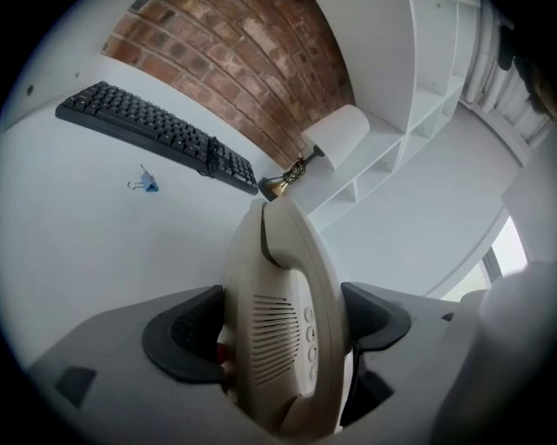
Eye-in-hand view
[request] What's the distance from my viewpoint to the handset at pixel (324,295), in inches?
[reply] 2.6 inches
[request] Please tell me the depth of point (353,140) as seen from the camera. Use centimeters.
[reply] 31.8 centimeters
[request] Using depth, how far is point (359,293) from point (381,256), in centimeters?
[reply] 84.5 centimeters
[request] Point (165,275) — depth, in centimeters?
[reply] 9.7 centimeters
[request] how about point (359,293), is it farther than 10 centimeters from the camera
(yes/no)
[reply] no
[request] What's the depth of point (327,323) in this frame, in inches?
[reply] 2.3 inches
